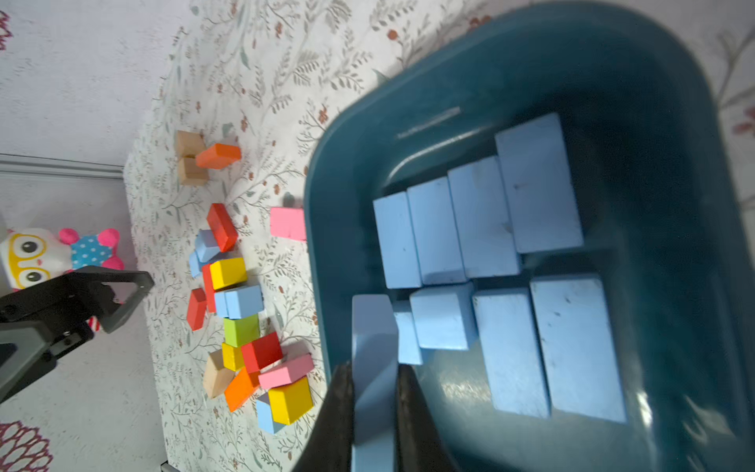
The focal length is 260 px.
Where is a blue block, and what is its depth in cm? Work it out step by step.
Location: (374, 327)
Opposite edges: (353, 383), (396, 383)
Apparent size = 396 − 353 = 43 px
True size ≈ 1.4 cm
Distance = focal length × true size / apparent size = 260 × 1.4 / 43 = 8.5 cm
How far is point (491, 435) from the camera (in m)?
0.166
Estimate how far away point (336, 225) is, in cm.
17.4
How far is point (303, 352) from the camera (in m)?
0.282
